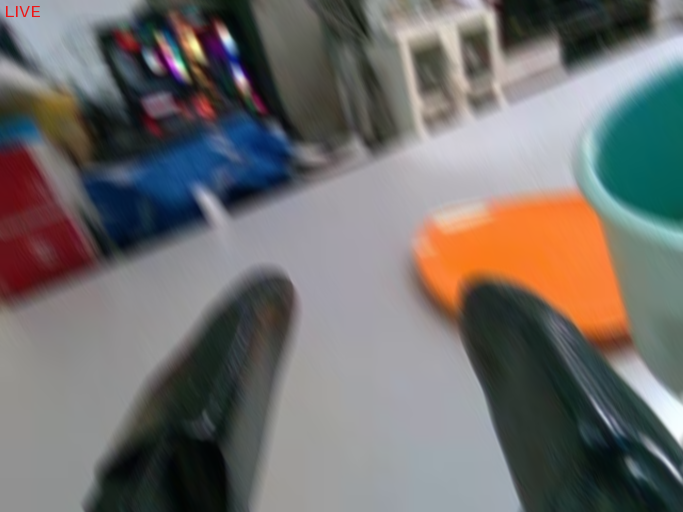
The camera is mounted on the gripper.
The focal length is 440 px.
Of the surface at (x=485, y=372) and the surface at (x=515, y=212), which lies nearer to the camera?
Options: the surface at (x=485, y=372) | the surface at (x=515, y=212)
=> the surface at (x=485, y=372)
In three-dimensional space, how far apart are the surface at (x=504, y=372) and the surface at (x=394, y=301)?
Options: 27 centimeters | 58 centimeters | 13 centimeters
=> 27 centimeters
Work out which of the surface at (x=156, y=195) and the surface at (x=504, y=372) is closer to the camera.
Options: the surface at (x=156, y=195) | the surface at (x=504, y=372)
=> the surface at (x=504, y=372)
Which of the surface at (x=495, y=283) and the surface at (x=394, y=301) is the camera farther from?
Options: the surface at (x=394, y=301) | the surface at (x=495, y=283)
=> the surface at (x=394, y=301)
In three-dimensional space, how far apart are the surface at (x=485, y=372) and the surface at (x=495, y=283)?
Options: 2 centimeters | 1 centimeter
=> 2 centimeters
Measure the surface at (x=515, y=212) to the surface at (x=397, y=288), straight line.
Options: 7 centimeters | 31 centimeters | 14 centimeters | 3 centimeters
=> 14 centimeters
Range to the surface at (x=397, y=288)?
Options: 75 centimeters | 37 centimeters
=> 37 centimeters
